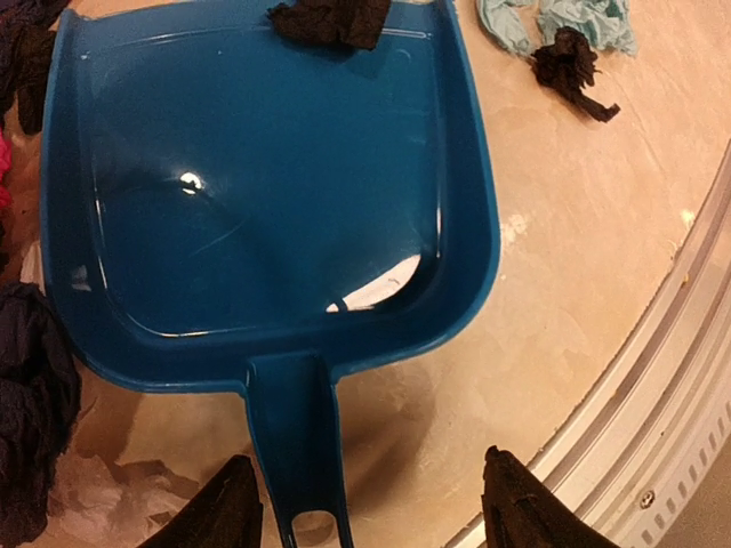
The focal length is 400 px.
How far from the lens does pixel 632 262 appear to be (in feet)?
0.455

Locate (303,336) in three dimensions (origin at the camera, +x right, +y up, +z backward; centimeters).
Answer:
(-1.7, -1.7, -10.7)

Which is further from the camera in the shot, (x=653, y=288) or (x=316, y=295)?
(x=653, y=288)

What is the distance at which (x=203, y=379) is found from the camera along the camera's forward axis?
0.273 feet

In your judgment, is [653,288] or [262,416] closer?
[262,416]

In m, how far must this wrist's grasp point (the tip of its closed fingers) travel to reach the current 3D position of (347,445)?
0.021

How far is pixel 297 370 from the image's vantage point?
0.310ft

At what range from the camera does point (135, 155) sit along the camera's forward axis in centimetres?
9.8

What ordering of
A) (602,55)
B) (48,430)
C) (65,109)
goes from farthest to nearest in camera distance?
(602,55), (65,109), (48,430)

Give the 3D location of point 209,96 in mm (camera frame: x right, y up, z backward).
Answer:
(-45, 51, -102)

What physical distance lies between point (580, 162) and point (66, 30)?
180 millimetres

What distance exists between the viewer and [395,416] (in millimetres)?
117

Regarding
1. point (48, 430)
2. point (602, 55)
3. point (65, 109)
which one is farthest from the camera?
point (602, 55)

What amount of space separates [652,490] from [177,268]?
224 mm

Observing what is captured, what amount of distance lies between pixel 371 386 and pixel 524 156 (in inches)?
3.57

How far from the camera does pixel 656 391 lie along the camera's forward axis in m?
0.143

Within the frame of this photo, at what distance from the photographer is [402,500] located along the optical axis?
118mm

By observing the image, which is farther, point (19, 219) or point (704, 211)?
point (704, 211)

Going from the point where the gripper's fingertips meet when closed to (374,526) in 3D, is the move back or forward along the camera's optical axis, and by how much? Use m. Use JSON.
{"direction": "forward", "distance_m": 0.022}

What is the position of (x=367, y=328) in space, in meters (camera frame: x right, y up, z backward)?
(0.000, -0.014, -0.109)

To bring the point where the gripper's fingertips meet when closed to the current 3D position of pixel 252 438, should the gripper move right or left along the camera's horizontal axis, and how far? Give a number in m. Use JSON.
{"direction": "left", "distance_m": 0.029}

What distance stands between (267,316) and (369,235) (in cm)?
3.6

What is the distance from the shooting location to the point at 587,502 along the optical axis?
0.444 feet

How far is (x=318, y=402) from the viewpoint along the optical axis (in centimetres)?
9.6

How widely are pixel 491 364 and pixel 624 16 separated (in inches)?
5.92

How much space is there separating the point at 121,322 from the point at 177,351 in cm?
1.9

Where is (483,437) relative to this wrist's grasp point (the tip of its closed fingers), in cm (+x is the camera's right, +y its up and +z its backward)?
(3.8, -0.4, -3.0)
